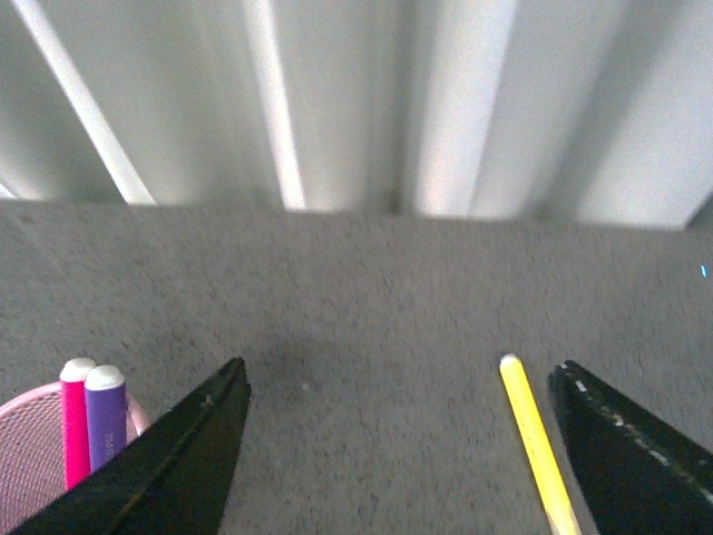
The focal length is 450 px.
[request] How far back from the lens is pixel column 643, row 454?
a: 4.1 centimeters
b: 7.1 centimeters
[reply] b
[request] Which of pixel column 40, row 398 or pixel column 618, row 327 is the shorter distance from the camera?
a: pixel column 40, row 398
b: pixel column 618, row 327
[reply] a
[request] Give the depth of pixel column 275, row 326 relative to the camera.
a: 33.7 centimeters
b: 17.3 centimeters
c: 8.9 centimeters
[reply] a
